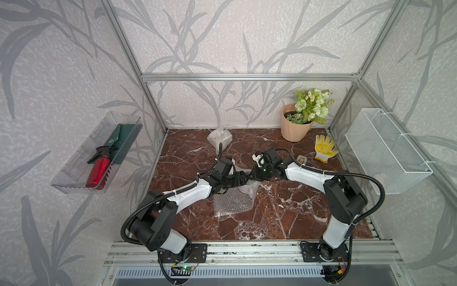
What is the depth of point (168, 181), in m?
0.97
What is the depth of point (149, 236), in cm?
43.0
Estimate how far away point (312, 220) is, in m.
0.84
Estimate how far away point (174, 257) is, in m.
0.69
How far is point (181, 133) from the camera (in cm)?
121.3
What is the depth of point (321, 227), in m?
0.82
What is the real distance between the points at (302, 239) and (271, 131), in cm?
66.8
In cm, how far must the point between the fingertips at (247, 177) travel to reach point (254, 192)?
8.8
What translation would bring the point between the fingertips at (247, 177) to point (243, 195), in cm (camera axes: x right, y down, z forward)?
-2.3, 9.7, 1.8
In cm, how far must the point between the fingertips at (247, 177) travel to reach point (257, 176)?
10.5
